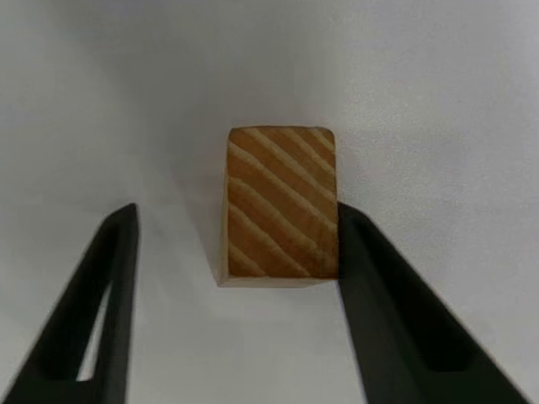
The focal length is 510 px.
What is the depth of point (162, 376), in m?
0.17
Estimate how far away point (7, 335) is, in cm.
15.6
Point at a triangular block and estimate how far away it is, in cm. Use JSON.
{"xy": [282, 203], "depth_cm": 11.5}
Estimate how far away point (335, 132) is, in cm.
12.0
